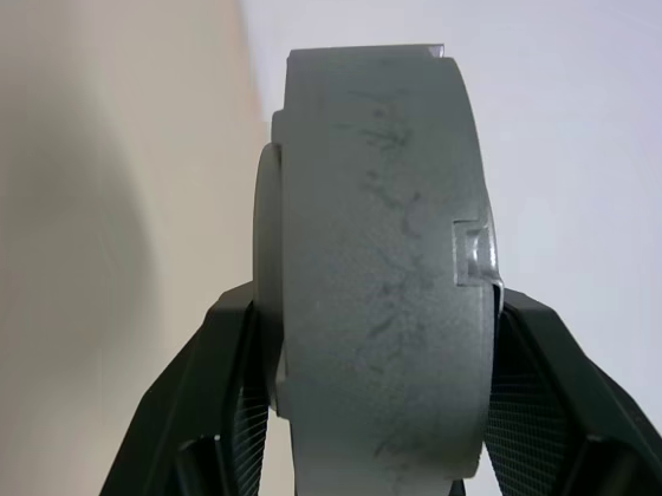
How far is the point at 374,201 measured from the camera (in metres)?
0.071

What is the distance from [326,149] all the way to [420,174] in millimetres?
15

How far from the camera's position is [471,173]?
7.3 cm

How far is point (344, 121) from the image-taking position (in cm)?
7.8

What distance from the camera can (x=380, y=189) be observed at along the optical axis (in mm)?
73

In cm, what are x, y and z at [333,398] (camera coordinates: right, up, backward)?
(0.0, -2.2, -6.8)

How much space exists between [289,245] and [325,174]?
0.013 meters

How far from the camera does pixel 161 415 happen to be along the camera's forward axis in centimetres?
6.3

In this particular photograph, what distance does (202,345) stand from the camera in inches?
2.81

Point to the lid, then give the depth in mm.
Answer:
(383, 325), 66 mm

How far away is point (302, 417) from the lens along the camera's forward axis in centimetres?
7.0

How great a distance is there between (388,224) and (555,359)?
3.1 centimetres

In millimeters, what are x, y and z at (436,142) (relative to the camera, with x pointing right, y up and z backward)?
(17, 17, -75)

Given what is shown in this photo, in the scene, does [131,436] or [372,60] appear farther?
[372,60]

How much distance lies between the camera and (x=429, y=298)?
6.6 centimetres

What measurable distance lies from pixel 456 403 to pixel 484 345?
0.010 metres
